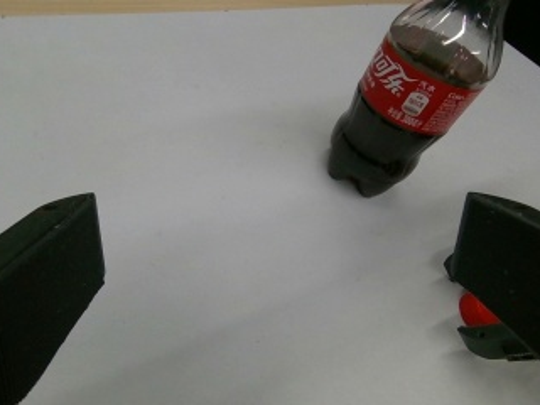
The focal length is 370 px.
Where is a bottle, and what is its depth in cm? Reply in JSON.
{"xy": [436, 61], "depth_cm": 18.7}
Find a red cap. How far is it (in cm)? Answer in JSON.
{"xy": [478, 316], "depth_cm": 21.3}
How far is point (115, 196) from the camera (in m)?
0.215
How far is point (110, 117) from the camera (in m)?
0.251
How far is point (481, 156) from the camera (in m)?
0.331
